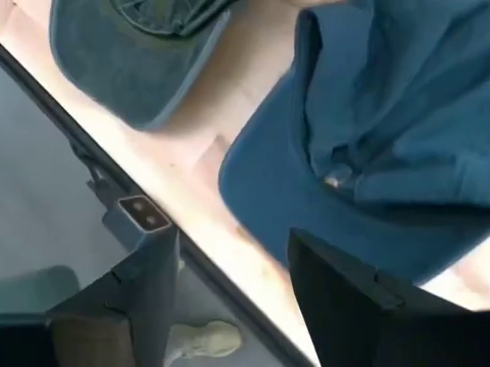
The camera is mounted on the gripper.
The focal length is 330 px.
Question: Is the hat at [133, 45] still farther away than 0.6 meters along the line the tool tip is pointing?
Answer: No

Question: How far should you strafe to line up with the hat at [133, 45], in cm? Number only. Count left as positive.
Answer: 8.2

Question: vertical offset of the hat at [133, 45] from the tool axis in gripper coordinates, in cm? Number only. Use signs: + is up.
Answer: 7.0

